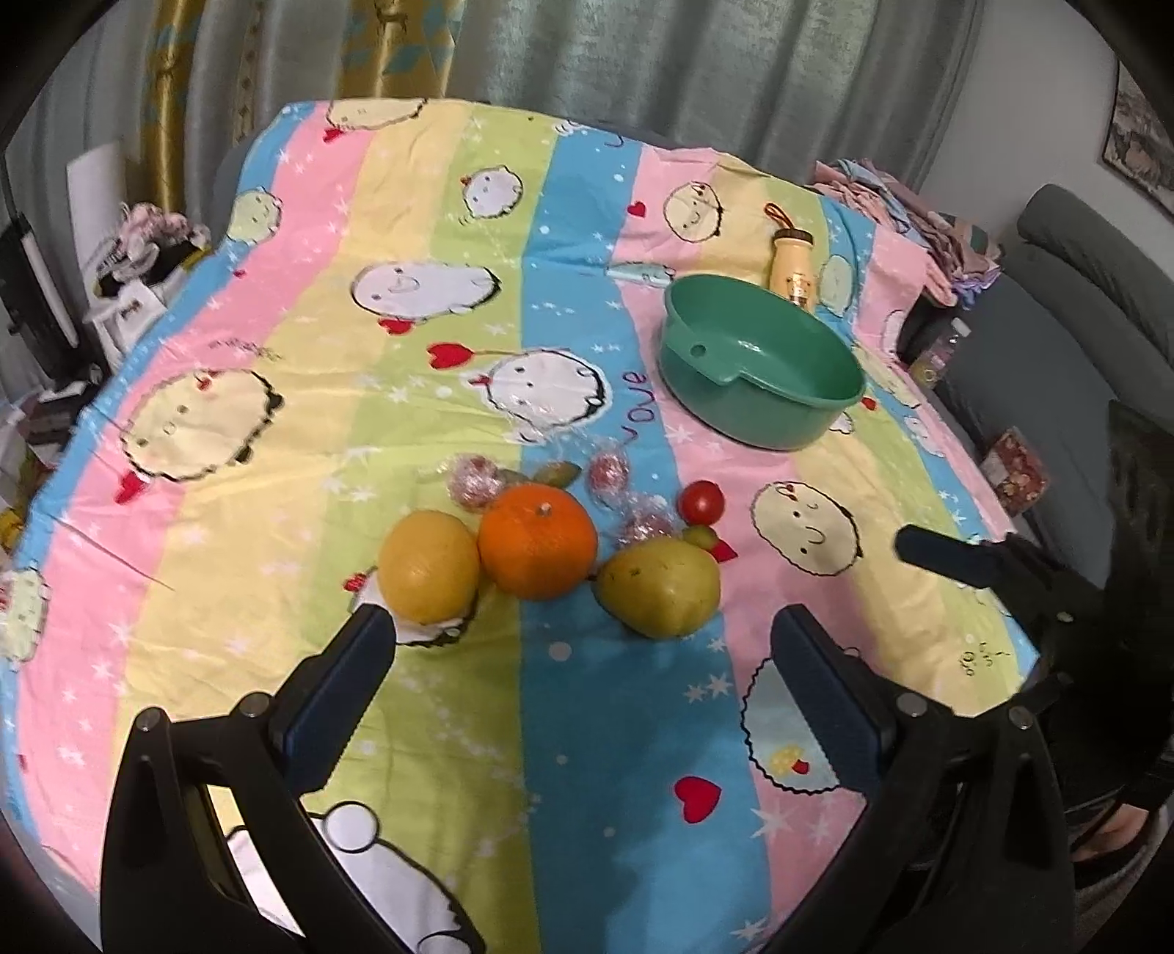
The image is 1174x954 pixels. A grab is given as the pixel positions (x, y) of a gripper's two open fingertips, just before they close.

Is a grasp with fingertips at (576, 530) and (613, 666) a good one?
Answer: No

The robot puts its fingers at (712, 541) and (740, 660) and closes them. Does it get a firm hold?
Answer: No

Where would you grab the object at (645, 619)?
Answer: [[642, 536], [669, 669]]

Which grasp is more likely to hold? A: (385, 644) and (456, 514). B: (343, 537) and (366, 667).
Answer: A

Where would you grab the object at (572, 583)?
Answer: [[502, 615], [596, 523]]

